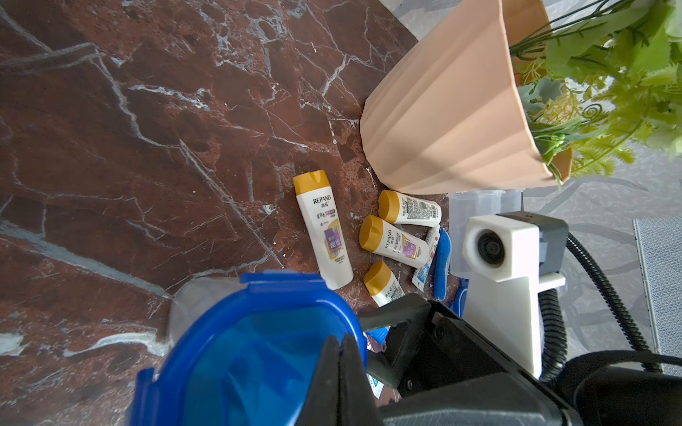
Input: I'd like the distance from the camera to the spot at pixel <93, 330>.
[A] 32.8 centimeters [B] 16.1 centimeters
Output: B
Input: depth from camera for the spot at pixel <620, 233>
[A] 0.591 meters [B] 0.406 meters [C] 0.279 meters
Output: A
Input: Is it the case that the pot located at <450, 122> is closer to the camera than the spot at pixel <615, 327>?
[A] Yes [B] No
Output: A
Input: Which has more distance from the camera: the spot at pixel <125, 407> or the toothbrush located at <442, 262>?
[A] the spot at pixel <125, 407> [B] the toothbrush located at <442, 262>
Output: B
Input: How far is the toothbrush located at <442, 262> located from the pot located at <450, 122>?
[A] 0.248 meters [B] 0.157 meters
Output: A
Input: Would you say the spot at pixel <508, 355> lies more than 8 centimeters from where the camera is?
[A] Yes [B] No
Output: A
